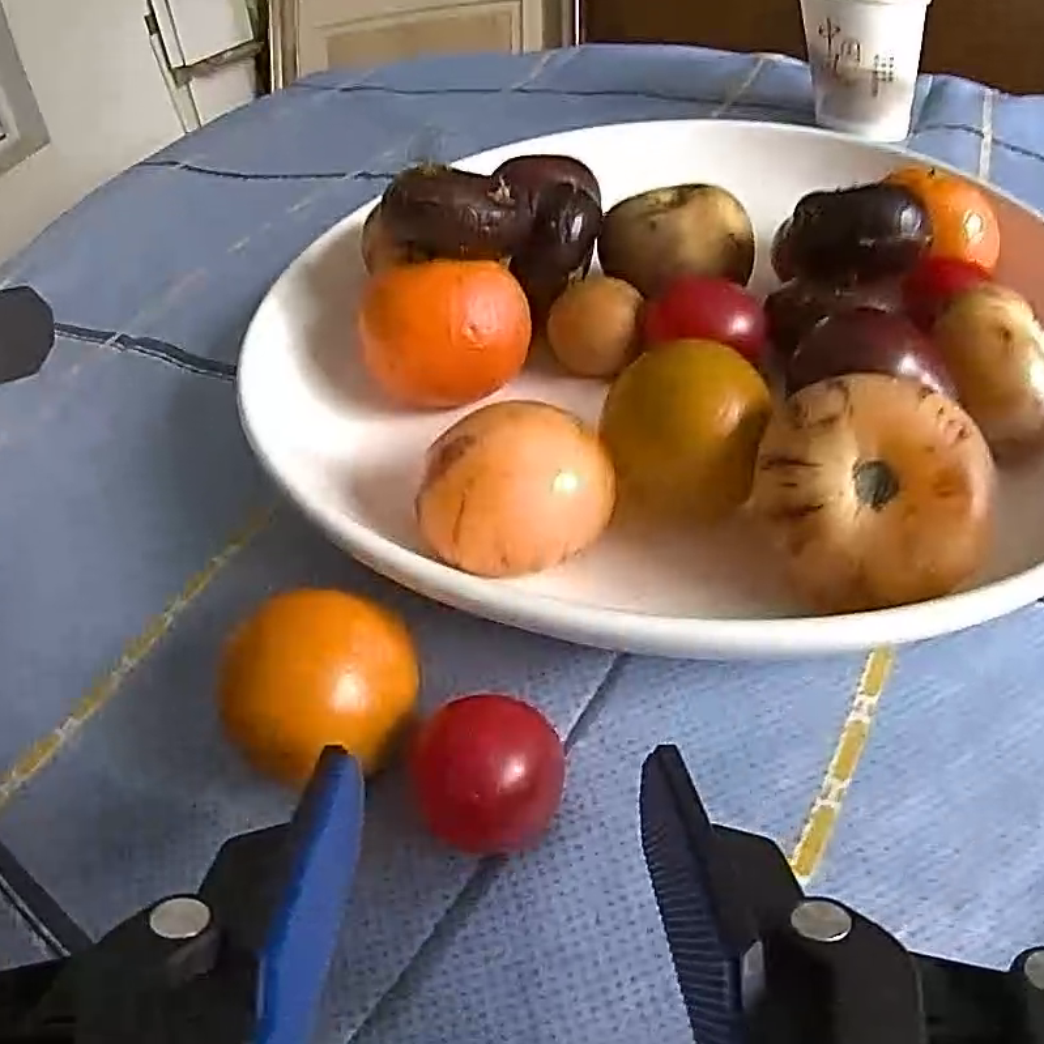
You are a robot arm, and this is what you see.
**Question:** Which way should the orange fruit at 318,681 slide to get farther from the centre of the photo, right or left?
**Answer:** left

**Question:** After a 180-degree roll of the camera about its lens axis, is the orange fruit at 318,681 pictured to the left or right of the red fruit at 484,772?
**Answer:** right

